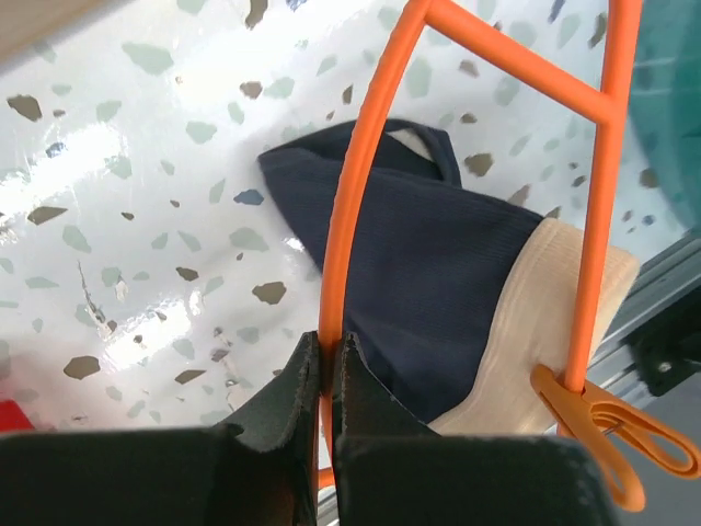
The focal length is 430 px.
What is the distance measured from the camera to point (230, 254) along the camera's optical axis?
0.811 ft

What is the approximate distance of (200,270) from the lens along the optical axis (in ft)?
0.806

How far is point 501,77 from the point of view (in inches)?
10.05

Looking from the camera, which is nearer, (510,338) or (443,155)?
(510,338)

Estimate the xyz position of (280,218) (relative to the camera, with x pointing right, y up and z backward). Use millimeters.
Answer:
(-44, 28, -248)

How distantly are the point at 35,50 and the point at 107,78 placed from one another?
1.20 inches

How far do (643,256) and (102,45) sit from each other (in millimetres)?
376

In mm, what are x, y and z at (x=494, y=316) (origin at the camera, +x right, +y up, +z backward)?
(58, -21, -180)

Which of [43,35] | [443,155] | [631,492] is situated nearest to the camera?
[631,492]

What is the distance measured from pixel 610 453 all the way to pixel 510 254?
0.260 feet

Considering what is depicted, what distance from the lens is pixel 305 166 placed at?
0.228 meters

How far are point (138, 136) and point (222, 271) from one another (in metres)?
0.084

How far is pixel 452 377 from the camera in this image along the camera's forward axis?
20.1 centimetres

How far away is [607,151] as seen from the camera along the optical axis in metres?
0.121

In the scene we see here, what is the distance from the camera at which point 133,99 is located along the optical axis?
0.212 metres

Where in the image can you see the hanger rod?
[348,209]

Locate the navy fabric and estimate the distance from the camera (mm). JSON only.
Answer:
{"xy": [438, 275], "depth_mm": 204}

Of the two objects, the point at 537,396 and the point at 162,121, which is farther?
the point at 162,121

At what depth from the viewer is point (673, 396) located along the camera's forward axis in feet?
1.231
